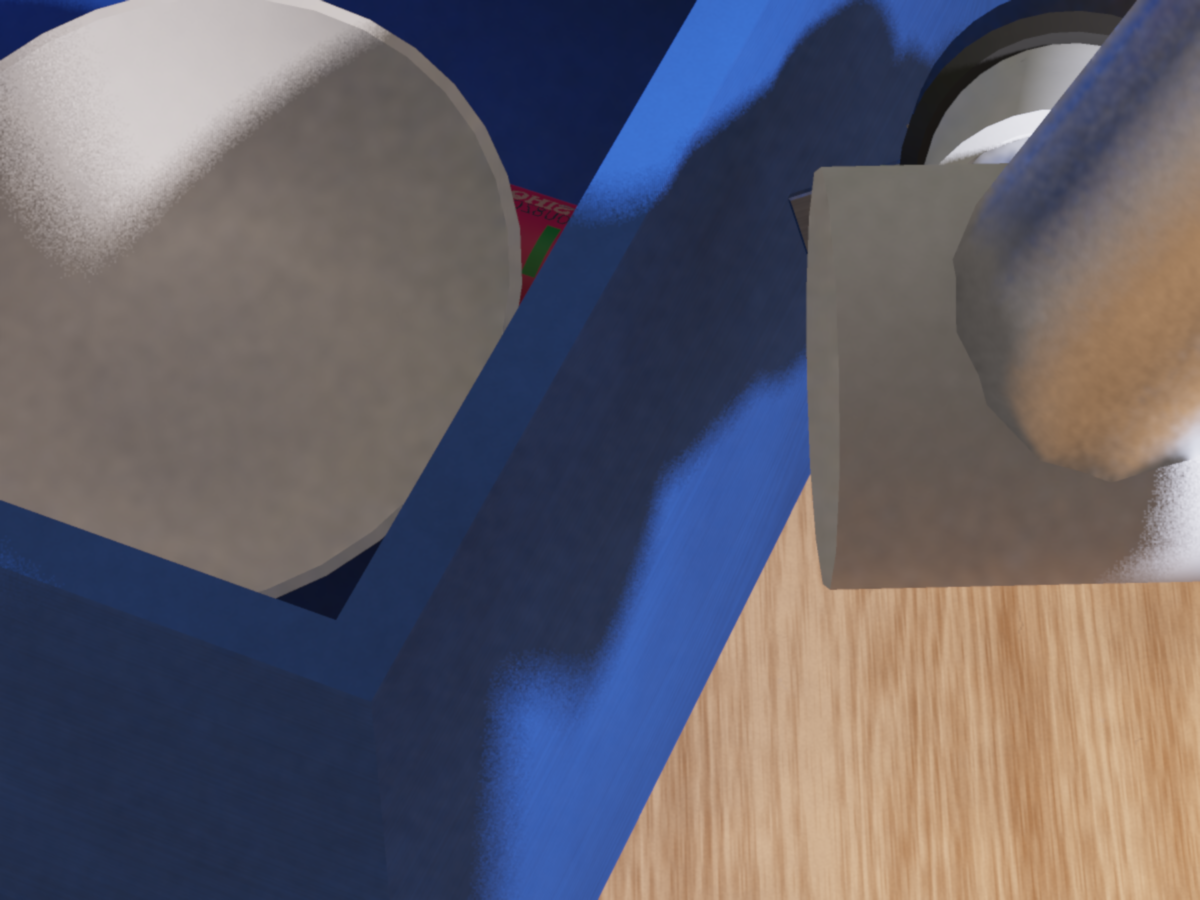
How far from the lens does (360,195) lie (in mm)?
906

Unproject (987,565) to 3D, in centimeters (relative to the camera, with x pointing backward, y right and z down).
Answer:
(-54.5, 5.9, 1.7)

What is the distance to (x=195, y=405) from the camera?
0.897m

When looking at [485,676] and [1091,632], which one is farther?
[1091,632]

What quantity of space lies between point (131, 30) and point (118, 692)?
0.915 ft

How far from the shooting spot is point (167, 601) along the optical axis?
2.129 ft

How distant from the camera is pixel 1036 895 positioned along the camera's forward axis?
86.5 cm

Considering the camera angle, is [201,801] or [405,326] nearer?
[201,801]

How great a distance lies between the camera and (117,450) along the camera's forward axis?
35.27 inches

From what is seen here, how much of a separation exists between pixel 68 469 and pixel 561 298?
0.240 meters

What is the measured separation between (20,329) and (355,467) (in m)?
0.097

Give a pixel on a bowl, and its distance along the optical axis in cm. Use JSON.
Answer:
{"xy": [240, 279], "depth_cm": 90.8}

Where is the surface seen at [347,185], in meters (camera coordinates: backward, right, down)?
(-0.908, -0.064, -0.067)

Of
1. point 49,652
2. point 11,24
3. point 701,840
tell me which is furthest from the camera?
point 11,24

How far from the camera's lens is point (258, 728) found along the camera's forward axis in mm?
660

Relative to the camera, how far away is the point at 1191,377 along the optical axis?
1.623 feet

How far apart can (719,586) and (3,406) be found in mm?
184

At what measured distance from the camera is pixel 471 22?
1.041 metres
